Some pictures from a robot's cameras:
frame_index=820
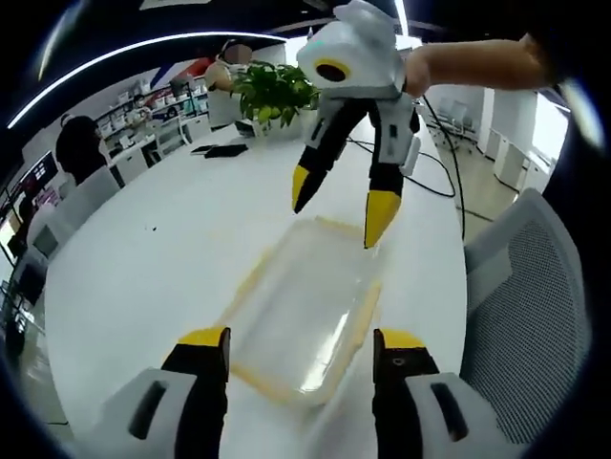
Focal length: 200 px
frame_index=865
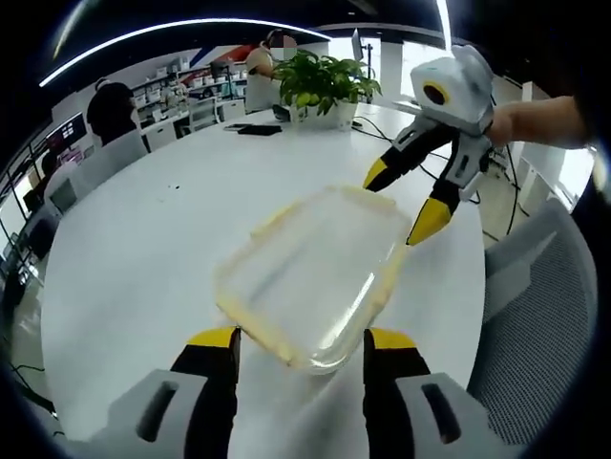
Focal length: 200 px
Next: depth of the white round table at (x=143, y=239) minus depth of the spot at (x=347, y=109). -13.2 inches
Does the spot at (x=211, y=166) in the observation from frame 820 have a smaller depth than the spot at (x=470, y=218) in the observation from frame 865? Nope
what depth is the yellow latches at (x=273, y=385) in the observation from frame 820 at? 6.4 inches
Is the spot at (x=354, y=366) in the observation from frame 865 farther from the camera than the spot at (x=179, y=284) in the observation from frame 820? Nope
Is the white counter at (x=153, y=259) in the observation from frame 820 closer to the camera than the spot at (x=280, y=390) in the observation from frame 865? Nope
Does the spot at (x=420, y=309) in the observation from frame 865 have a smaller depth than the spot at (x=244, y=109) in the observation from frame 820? Yep
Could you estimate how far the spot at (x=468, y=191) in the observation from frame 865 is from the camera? 5.0 inches
